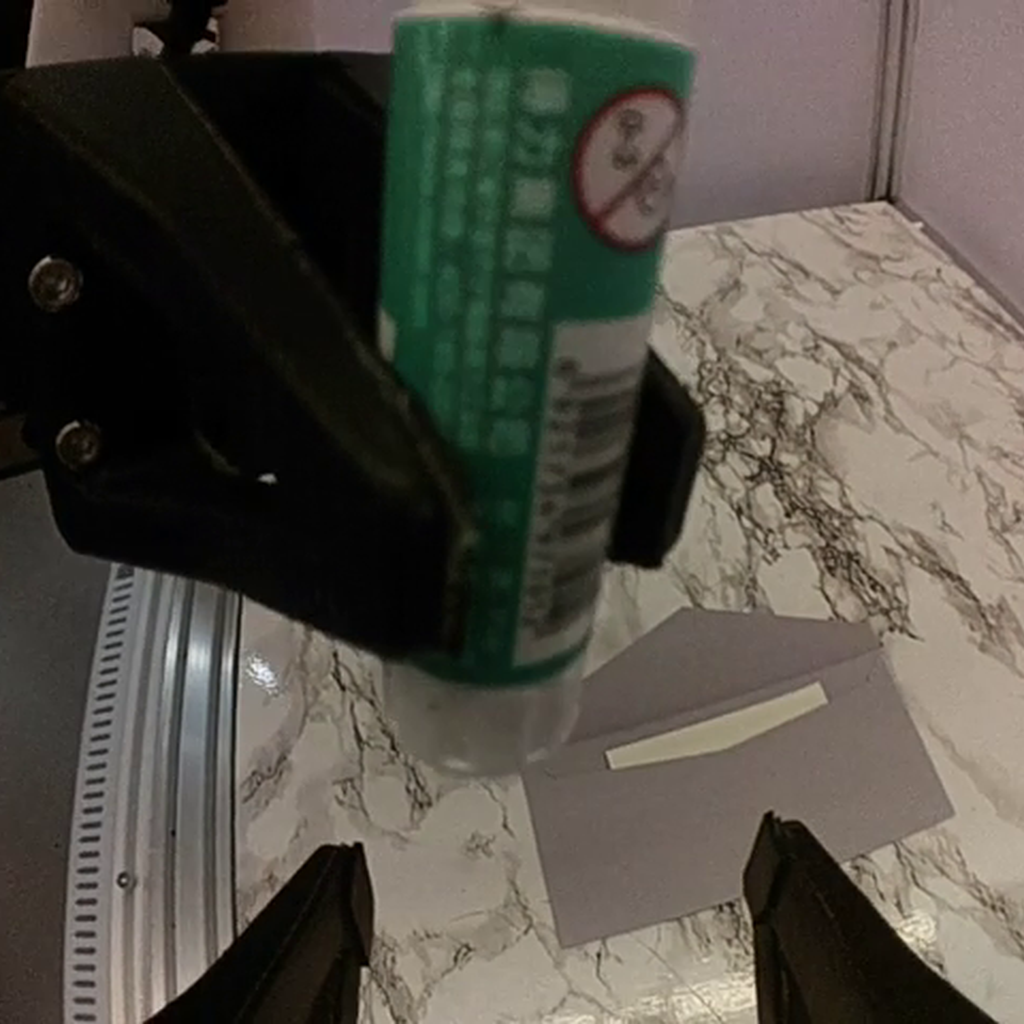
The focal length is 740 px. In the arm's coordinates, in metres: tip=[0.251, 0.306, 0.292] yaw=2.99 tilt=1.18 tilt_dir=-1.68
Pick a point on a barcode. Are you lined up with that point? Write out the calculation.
Barcode: at (585, 459)
Where the gripper would land if lowered straight down: (542, 880)
Offset right in the image ≈ 0.011 m
Offset up in the image ≈ 0.011 m
Image right, in the arm's axes = (cos(yaw), sin(yaw)) = (cos(2.99), sin(2.99)) = (-0.989, 0.151)
Image up, in the arm's axes = (-sin(yaw), cos(yaw)) = (-0.151, -0.989)
Move = offset right × image right + offset up × image up = 0.011 × (-0.989, 0.151) + 0.011 × (-0.151, -0.989) = (-0.013, -0.009) m
New position = tip + move = (0.251, 0.306) + (-0.013, -0.009) = (0.238, 0.297) m
Length of the move = √((-0.013)² + (-0.009)²) = 0.016 m
Lined up (within 0.02 m)? 0.016 < 0.02, so yes
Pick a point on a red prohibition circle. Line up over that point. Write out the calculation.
Red prohibition circle: at (632, 141)
Where the gripper would land if lowered straight down: (542, 880)
Offset right in the image ≈ 0.017 m
Offset up in the image ≈ 0.018 m
Image right, in the arm's axes = (cos(yaw), sin(yaw)) = (cos(2.99), sin(2.99)) = (-0.989, 0.151)
Image up, in the arm's axes = (-sin(yaw), cos(yaw)) = (-0.151, -0.989)
Move = offset right × image right + offset up × image up = 0.017 × (-0.989, 0.151) + 0.018 × (-0.151, -0.989) = (-0.020, -0.015) m
New position = tip + move = (0.251, 0.306) + (-0.020, -0.015) = (0.231, 0.291) m
Length of the move = √((-0.020)² + (-0.015)²) = 0.025 m
Lined up already (within 0.02 m)? 0.025 ≥ 0.02, so no
